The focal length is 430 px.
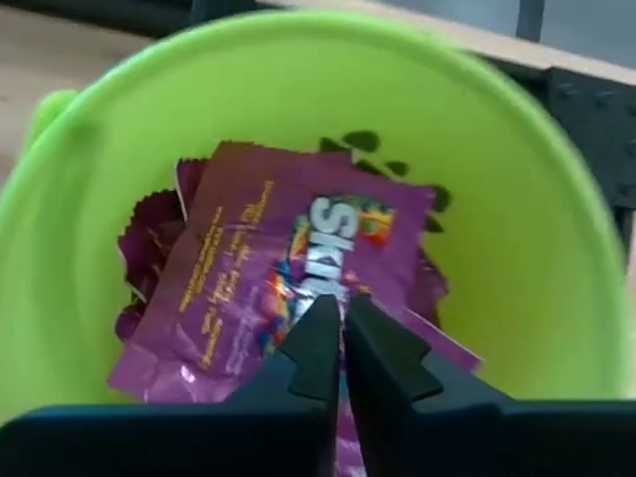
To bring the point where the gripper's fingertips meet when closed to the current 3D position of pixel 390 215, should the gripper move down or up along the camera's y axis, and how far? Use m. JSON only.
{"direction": "up", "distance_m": 0.026}

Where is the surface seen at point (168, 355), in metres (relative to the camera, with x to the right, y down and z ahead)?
(-0.041, 0.032, 0.117)

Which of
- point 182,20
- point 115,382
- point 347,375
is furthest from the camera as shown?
point 182,20

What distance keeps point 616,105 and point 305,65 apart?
0.19 meters

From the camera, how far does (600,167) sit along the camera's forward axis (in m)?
0.21

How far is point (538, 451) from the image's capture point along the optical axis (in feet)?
0.12

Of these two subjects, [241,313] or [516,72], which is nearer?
[241,313]

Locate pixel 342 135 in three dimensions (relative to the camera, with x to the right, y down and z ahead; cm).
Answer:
(0.8, -3.2, 13.6)

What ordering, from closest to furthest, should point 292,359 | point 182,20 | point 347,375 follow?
1. point 292,359
2. point 347,375
3. point 182,20

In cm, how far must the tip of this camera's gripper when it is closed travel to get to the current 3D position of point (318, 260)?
2.6

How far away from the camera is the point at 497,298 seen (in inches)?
5.57

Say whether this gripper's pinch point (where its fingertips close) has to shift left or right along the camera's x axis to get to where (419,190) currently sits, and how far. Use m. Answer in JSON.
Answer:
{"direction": "right", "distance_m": 0.027}

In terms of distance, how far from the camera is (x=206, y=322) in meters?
0.12

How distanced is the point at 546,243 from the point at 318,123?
74mm

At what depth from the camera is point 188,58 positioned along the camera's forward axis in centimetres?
9.0

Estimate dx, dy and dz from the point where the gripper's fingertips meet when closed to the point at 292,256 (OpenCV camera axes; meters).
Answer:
(-0.015, -0.013, 0.020)

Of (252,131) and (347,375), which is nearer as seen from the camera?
(347,375)

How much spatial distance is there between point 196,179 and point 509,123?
0.09 m

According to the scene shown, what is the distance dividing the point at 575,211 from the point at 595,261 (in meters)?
0.01

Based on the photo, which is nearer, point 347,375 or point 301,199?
point 347,375

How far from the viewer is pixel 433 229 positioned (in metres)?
0.16

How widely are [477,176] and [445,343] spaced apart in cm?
5.2

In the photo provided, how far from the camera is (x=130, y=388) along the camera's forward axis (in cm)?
11.3

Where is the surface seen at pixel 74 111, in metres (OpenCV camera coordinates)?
(-0.048, -0.025, 0.083)

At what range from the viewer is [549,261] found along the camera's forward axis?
12.3 cm

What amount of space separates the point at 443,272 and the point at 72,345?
121mm

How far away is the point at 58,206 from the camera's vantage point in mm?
97
